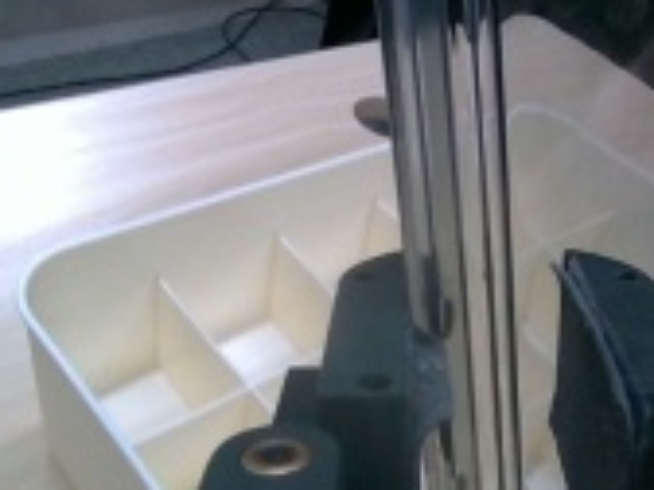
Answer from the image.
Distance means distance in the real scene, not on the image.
distance from the spot at column 169, row 293 to the spot at column 87, row 351	4 centimetres
camera depth of the spot at column 126, row 301	33 centimetres
the spot at column 44, row 60 z-depth	171 centimetres
nearest pick (the spot at column 110, row 441, the spot at column 169, row 293)	the spot at column 110, row 441
the spot at column 414, row 410 depth from viewpoint	8 centimetres
